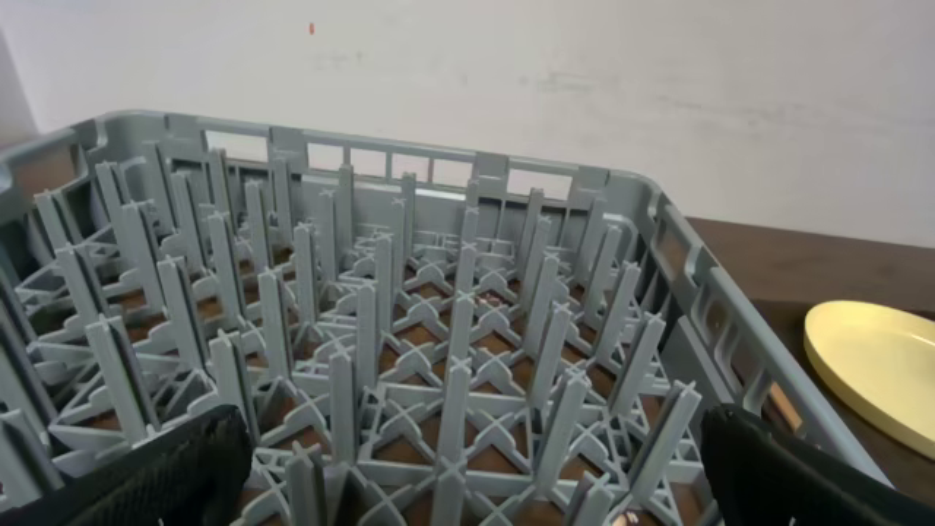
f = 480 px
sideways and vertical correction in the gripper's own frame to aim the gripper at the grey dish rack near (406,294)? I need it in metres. 0.051 left, then 0.117 down
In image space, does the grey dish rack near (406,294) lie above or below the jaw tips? above
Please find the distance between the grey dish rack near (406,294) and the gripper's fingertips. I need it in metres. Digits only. 0.289
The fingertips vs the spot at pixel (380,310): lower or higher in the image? lower
